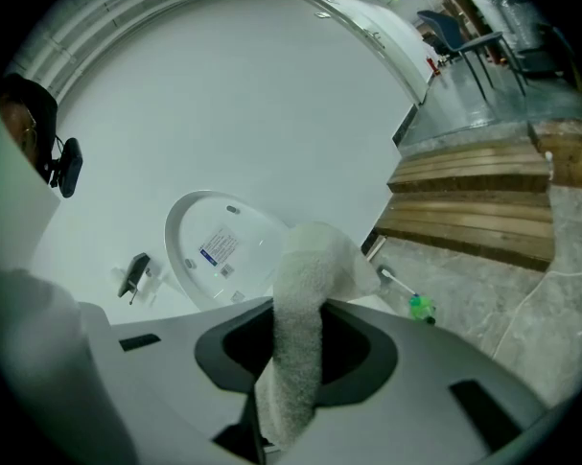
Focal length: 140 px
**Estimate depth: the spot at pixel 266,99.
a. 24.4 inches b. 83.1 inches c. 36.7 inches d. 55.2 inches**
a

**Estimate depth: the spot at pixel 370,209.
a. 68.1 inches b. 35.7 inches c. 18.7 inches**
b

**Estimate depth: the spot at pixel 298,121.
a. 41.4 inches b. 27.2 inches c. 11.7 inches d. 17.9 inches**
b

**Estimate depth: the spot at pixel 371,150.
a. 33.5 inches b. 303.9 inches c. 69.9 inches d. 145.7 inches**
a

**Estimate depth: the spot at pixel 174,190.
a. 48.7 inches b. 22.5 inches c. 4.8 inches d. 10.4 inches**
b

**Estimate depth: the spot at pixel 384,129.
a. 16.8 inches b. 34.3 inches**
b

